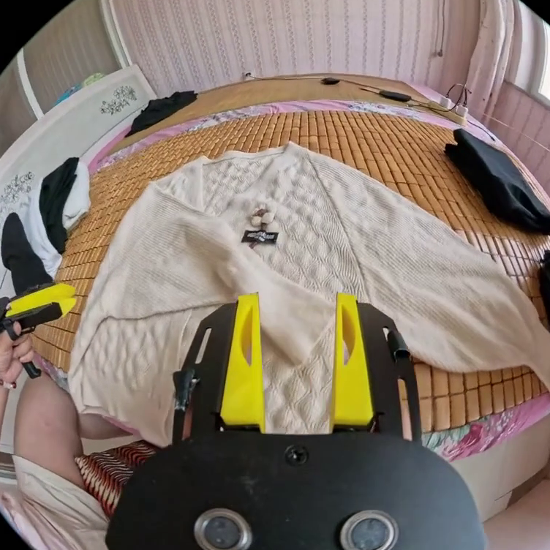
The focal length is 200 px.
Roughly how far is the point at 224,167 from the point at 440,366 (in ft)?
1.699

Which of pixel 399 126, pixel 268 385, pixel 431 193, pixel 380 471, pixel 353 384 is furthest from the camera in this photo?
pixel 399 126

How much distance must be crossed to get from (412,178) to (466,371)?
14.08 inches

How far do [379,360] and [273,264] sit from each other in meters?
0.201

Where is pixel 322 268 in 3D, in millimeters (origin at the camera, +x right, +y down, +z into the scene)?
(57, -8, 242)

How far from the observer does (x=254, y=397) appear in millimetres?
62

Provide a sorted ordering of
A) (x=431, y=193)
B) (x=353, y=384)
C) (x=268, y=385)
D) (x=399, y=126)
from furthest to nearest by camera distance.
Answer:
(x=399, y=126)
(x=431, y=193)
(x=268, y=385)
(x=353, y=384)

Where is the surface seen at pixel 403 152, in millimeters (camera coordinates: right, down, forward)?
(292, -300, 380)

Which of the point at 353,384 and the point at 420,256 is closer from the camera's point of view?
the point at 353,384

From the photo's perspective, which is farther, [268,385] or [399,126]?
[399,126]

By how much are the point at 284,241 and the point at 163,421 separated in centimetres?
27.3

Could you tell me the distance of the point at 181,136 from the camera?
639 mm

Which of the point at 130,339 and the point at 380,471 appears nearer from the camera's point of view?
the point at 380,471

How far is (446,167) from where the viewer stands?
0.339 m

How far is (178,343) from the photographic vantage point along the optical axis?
0.225 metres

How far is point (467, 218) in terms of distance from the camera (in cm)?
25.9

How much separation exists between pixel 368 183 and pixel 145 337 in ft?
1.376

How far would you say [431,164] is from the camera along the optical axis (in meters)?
0.346

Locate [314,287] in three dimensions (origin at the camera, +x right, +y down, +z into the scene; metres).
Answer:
(0.045, 0.014, 0.233)

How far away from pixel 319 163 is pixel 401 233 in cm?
21.0

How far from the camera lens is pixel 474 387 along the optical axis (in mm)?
144

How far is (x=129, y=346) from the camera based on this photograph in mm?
236

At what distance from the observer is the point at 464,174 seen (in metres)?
0.313
